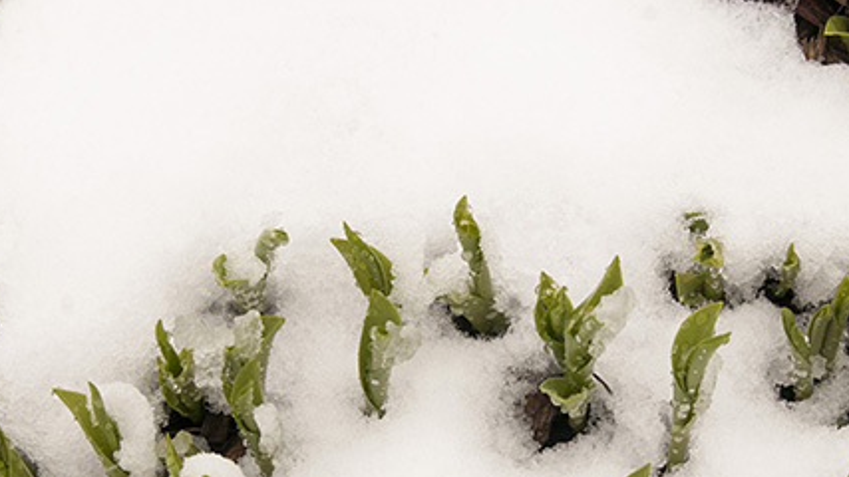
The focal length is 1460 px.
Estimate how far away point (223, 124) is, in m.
0.641
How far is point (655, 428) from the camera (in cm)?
58.2
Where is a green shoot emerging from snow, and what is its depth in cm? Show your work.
Location: (575, 340)
Opposite edges: (573, 428), (615, 257)
Size in the image = sqrt((615 - 573)**2 + (428 - 257)**2) = 176 px
True size ~ 6.5 cm
Depth = focal length * true size / size in the image = 1460 * 6.5 / 176 = 53.9 cm
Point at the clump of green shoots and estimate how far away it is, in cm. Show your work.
Location: (374, 318)
Opposite edges: (350, 227), (382, 416)
Size in the image = sqrt((382 - 350)**2 + (416 - 227)**2) = 192 px
True size ~ 7.3 cm
Depth = focal length * true size / size in the image = 1460 * 7.3 / 192 = 55.5 cm
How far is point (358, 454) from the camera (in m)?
0.579
